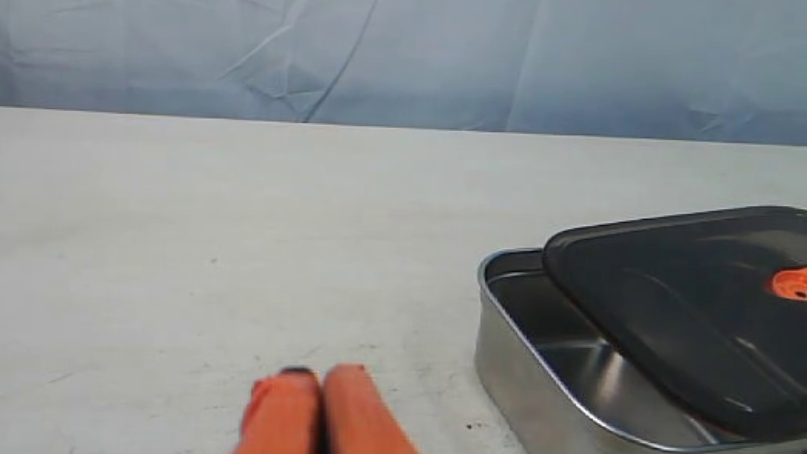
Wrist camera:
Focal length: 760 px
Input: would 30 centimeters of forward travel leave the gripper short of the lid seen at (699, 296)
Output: No.
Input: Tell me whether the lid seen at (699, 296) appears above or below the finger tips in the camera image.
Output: In the camera image, the lid seen at (699, 296) is above the finger tips.
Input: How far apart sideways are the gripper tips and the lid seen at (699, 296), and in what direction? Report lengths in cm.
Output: It's 18.5 centimeters right.
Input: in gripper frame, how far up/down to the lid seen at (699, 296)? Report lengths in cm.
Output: Move the gripper 9.0 centimeters down.
